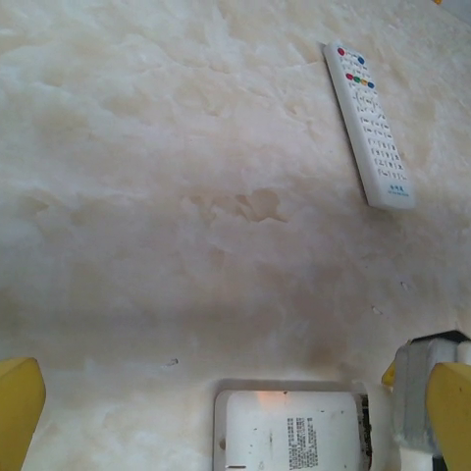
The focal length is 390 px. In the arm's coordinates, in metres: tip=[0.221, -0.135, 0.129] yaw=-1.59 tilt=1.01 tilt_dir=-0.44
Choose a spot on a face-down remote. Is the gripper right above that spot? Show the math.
Face-down remote: pixel (287, 433)
Going straight down, the gripper lands at: (100, 395)
Gap right in the image ≈ 0.099 m
Gap up in the image ≈ -0.017 m
Image right, in the arm's axes = (cos(yaw), sin(yaw)) = (cos(-1.59), sin(-1.59)) = (-0.019, -1.000)
Image up, in the arm's axes = (-sin(yaw), cos(yaw)) = (1.000, -0.019)
Move = gap right × image right + gap up × image up = 0.099 × (-0.019, -1.000) + (-0.017) × (1.000, -0.019) = (-0.019, -0.099) m
New position = tip + move = (0.221, -0.135) + (-0.019, -0.099) = (0.202, -0.234) m
Distance to move = √((-0.019)² + (-0.099)²) = 0.101 m
Lined up (within 0.02 m)? 0.101 ≥ 0.02, so no
